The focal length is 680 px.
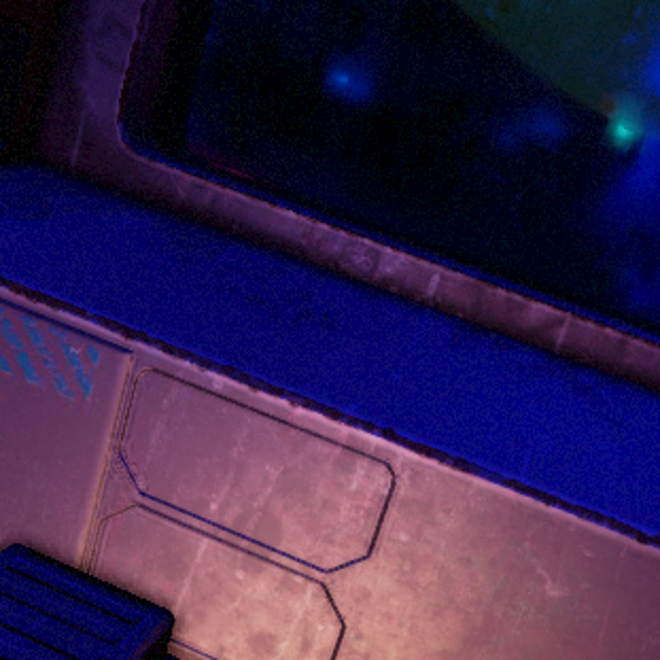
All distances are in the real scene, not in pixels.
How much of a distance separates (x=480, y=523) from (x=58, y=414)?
3.02 ft

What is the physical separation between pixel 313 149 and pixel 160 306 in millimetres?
715

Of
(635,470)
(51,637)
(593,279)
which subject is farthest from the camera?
(593,279)

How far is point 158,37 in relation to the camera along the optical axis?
6.62 ft

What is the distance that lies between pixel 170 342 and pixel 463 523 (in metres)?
0.70

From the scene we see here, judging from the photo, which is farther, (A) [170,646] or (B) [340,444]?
(A) [170,646]

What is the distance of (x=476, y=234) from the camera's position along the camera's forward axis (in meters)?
1.89

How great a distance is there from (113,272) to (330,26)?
2.99 feet

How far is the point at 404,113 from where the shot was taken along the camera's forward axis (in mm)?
1898

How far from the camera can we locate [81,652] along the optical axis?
4.75 ft

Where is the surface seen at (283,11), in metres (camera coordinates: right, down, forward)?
(-0.12, -0.92, 1.96)

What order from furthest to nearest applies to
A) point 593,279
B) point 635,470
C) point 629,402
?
point 593,279
point 629,402
point 635,470

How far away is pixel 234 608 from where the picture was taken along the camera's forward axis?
1.54 meters

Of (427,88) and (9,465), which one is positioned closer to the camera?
(9,465)

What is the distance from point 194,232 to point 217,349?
54 centimetres

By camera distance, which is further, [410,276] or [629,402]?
[410,276]

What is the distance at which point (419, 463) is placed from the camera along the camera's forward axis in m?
1.32

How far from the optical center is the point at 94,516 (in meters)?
1.61

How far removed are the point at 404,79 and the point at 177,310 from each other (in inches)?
35.6

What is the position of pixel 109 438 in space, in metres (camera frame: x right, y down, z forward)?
(-0.44, 0.22, 1.56)

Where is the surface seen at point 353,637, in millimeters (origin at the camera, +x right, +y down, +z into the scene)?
(61, 630, 1452)

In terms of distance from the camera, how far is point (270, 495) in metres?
1.45

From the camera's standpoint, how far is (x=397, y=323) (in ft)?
5.57
